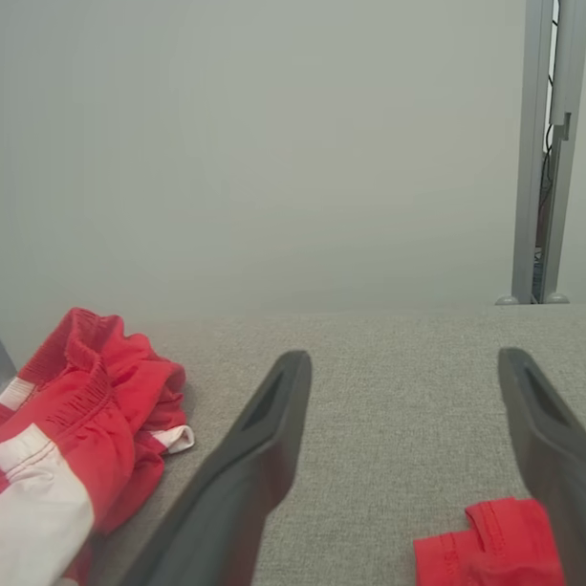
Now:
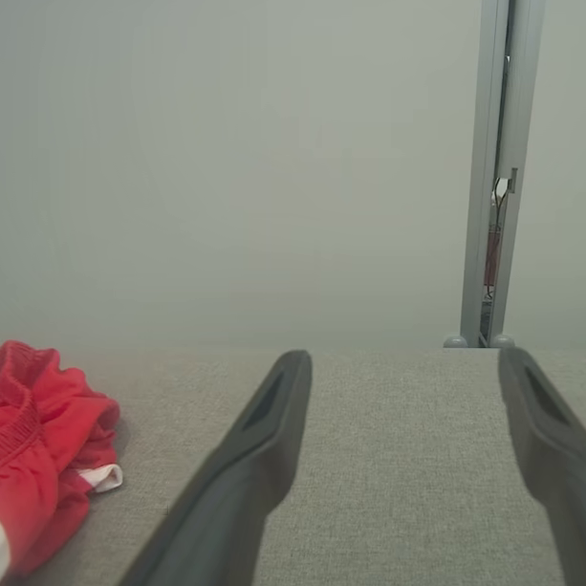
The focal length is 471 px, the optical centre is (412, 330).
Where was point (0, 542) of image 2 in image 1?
[83, 501]
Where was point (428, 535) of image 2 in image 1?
[510, 491]
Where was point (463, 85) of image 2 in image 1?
[509, 26]
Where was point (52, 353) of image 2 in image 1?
[116, 319]
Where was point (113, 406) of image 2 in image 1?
[178, 370]
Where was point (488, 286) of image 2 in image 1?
[538, 247]
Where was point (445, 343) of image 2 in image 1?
[498, 302]
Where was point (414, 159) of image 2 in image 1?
[459, 110]
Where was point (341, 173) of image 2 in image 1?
[384, 131]
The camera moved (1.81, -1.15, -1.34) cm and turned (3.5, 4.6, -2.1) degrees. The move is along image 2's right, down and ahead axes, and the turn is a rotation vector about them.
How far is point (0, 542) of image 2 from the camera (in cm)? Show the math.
Match in image 1: (83, 501)
Lens distortion: too large to triangulate
Depth ≈ 18.2 cm
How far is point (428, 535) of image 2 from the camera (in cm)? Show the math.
Match in image 1: (510, 491)
Lens distortion: small
With the camera's turn undone = (510, 491) rotated by (-3.5, -4.6, 2.1) degrees = (466, 524)
Disparity in x = 466 − 428 = 38 px
Pixels from centre = 466 − 412 = 54 px
Depth = (focal length × move right − pixels from centre × move ahead) / disparity = (471 × 1.81 − 54 × (-1.34)) / 38 = (852.51 − (-72.36)) / 38 = 924.87 / 38 = 24.3 cm
